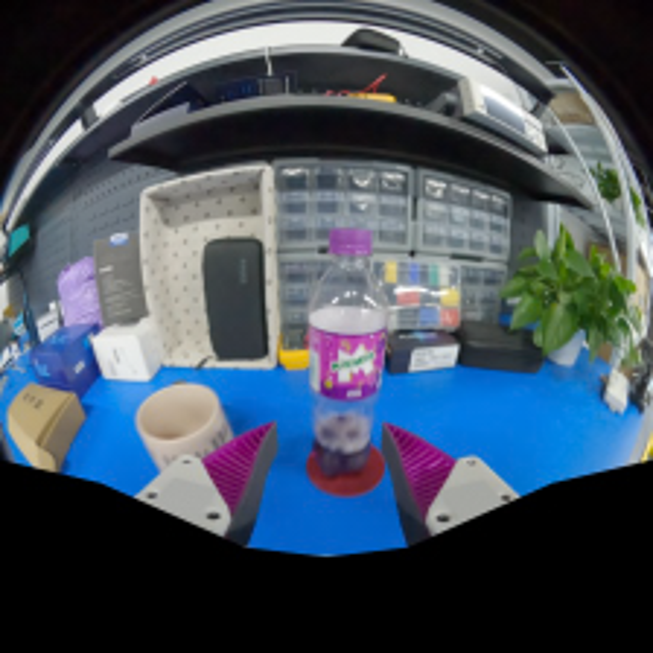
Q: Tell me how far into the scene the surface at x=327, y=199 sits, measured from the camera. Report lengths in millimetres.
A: about 442 mm
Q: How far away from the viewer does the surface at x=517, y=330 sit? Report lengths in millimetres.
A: about 422 mm
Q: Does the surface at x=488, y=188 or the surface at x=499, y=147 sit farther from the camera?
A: the surface at x=488, y=188
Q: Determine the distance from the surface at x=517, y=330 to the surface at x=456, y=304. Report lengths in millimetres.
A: about 153 mm
